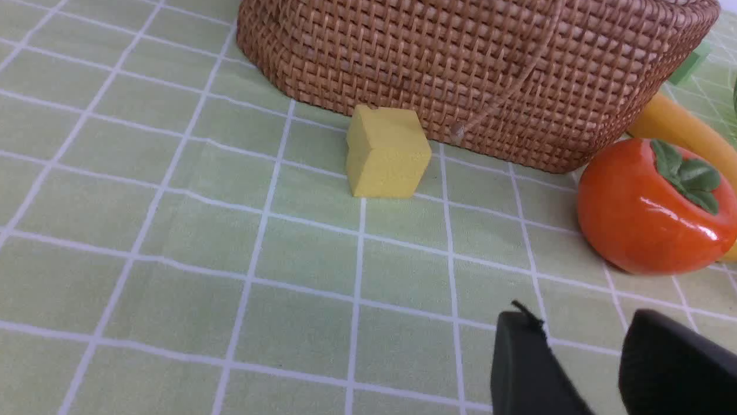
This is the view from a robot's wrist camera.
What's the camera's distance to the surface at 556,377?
around 8.9 cm
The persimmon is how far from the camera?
around 26.8 cm
